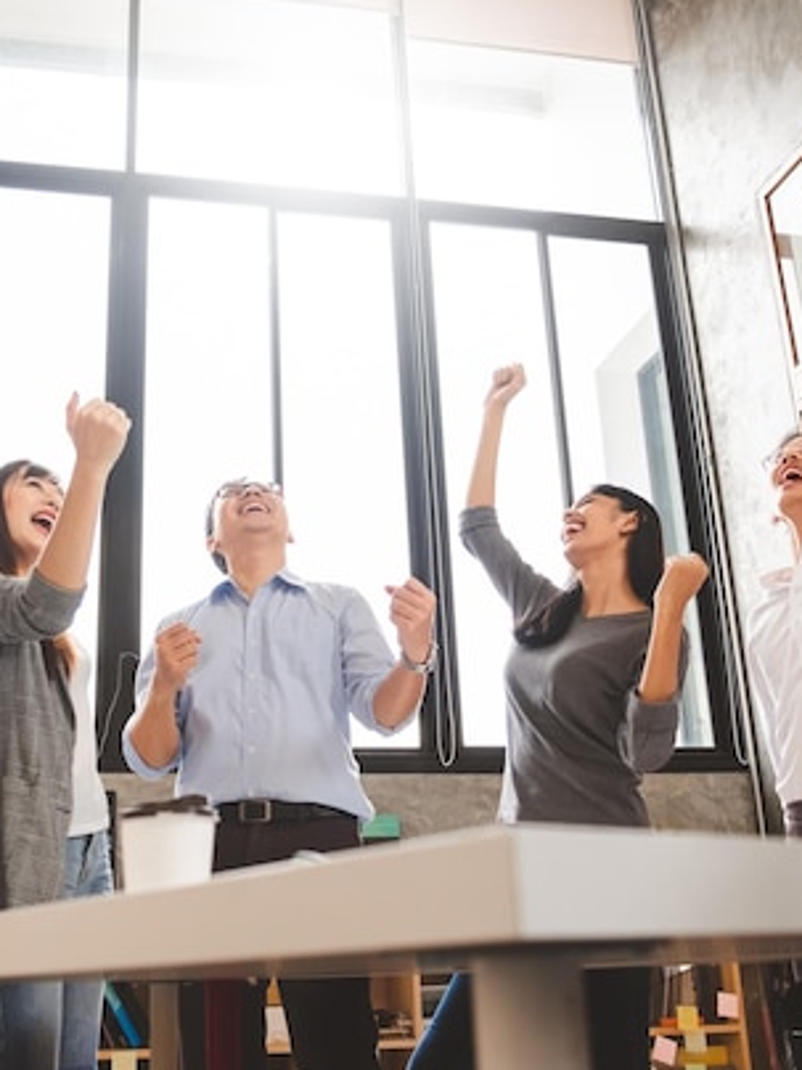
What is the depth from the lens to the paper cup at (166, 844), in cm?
81.7
